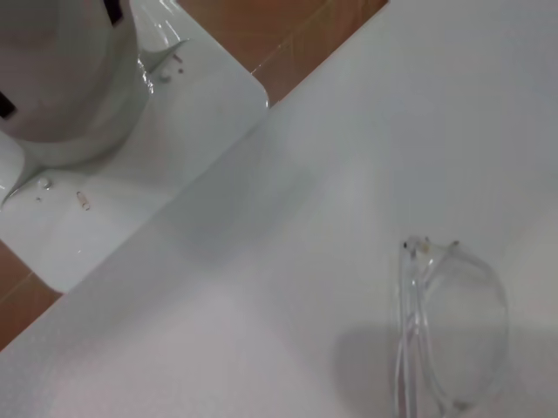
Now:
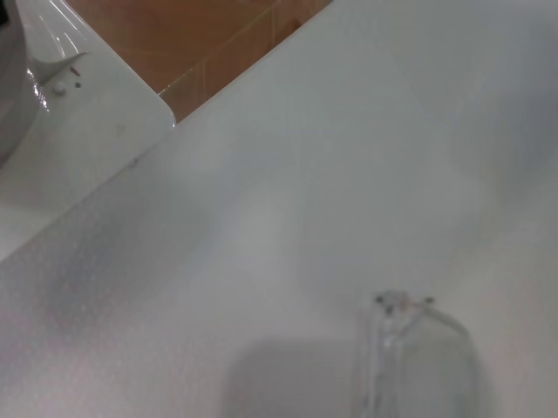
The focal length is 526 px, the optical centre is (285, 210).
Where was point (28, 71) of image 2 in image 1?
[138, 62]
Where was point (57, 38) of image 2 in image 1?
[159, 26]
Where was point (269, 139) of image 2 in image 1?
[361, 109]
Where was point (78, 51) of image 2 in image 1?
[179, 39]
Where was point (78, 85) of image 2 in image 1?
[180, 71]
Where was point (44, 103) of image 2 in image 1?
[151, 89]
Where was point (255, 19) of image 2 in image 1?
out of view
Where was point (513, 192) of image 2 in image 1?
out of view
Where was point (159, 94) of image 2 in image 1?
[252, 73]
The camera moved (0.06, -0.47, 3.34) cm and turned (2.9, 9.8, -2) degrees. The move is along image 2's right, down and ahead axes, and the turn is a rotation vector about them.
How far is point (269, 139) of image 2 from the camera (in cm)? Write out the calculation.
Same point in image 1: (361, 109)
Lens distortion: small
Corrected for the turn = (361, 109) rotated by (-2.9, -9.8, 2) degrees = (273, 138)
Shift in x = 273 - 269 = 4 px, too small to triangulate
Estimated depth: about 18.4 cm
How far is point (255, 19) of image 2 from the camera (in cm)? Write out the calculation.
Same point in image 1: out of view, so can't triangulate
Estimated depth: about 103.2 cm
